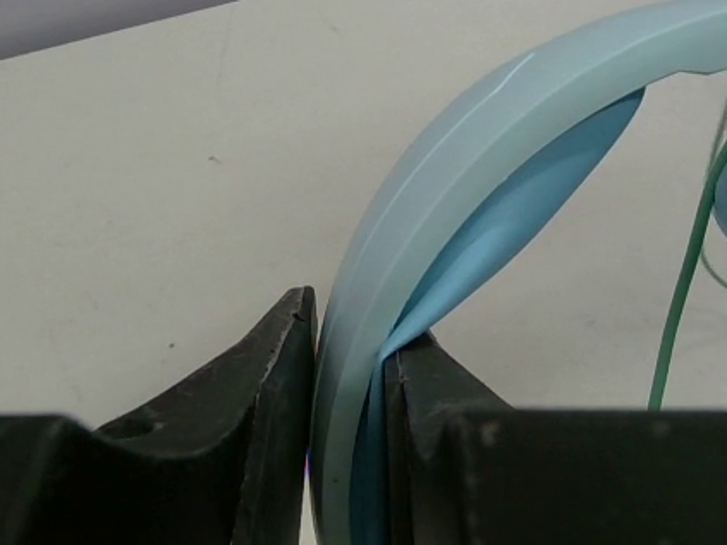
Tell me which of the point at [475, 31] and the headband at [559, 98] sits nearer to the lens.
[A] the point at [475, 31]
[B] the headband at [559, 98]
B
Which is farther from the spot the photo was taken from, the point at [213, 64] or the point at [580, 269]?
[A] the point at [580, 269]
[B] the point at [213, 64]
B
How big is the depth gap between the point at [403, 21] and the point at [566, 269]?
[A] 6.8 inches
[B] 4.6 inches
B
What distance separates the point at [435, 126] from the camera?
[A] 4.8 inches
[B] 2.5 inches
A
